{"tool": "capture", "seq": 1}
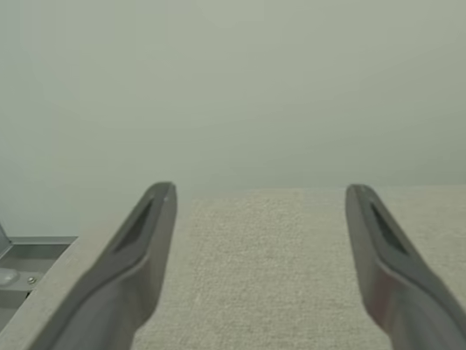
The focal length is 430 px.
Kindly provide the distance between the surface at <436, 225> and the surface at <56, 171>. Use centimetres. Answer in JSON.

{"estimate_cm": 69.4}

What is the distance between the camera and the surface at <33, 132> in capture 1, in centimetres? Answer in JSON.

{"estimate_cm": 78.3}

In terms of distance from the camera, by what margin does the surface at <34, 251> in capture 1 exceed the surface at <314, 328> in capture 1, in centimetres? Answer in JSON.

{"estimate_cm": 67.3}

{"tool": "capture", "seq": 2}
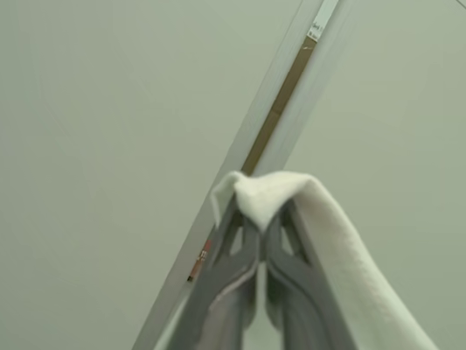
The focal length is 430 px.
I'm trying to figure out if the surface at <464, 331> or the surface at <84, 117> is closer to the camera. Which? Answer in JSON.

{"estimate": "surface at <84, 117>"}

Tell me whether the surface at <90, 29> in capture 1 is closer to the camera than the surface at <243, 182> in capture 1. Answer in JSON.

{"estimate": true}

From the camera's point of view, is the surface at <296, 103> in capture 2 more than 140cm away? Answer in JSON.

{"estimate": false}

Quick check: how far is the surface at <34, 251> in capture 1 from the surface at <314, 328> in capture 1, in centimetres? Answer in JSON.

{"estimate_cm": 83.4}

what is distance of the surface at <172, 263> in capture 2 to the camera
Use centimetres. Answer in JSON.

{"estimate_cm": 62.8}

